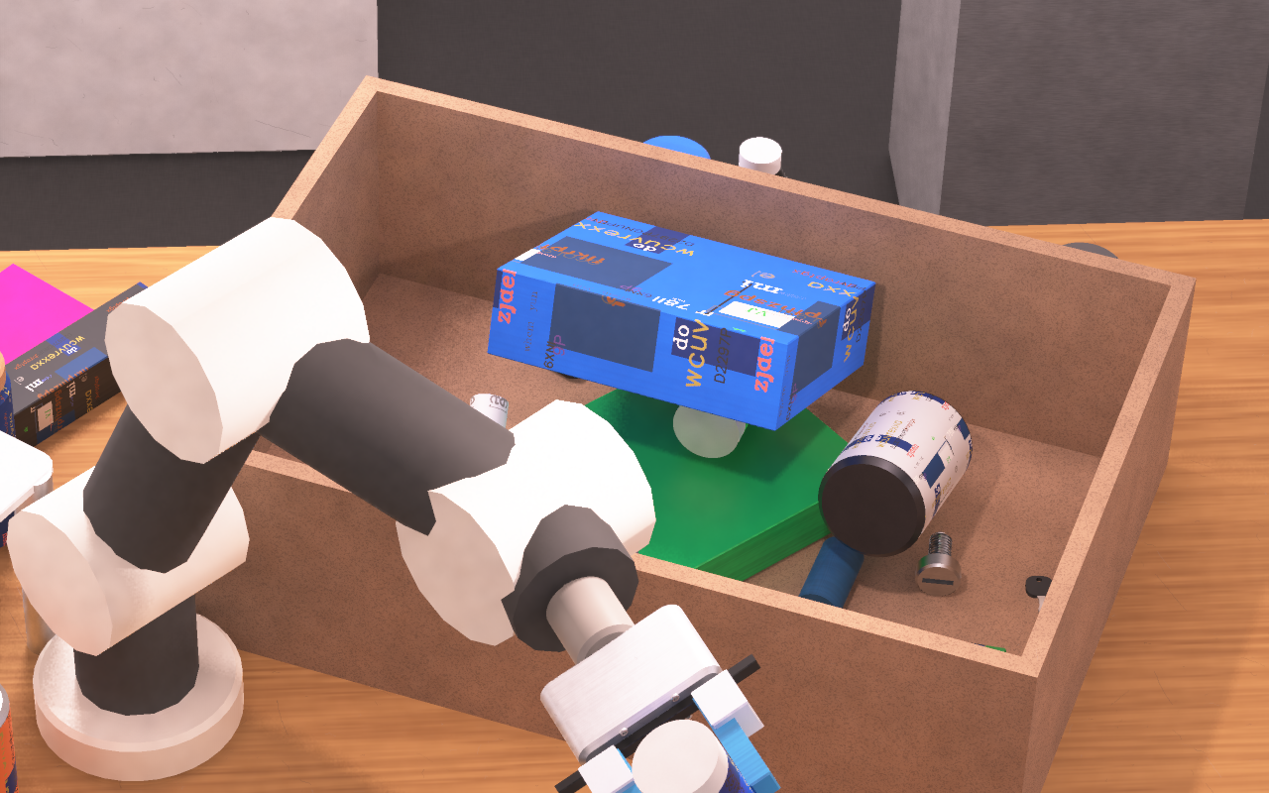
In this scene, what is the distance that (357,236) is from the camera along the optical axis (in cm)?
294.8

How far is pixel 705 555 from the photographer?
2.751 metres

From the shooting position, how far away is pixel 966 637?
2.759m

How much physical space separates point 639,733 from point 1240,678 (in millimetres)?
606

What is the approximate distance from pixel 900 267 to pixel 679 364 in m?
0.230

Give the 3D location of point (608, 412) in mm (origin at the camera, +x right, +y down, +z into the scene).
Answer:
(-18, 11, 2853)

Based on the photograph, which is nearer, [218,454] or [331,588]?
[218,454]

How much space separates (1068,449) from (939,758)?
394 millimetres

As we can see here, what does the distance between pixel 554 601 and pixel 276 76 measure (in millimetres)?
1997

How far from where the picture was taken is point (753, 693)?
2593 millimetres

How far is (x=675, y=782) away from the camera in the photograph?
218.1cm

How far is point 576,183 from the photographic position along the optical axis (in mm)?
2900

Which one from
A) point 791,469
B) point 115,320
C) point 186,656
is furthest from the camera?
point 791,469

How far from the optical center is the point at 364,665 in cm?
270.3

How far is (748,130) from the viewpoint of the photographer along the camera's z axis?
14.376ft

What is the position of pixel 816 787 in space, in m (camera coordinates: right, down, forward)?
(0.115, 0.247, 2.629)

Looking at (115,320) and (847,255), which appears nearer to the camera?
(115,320)
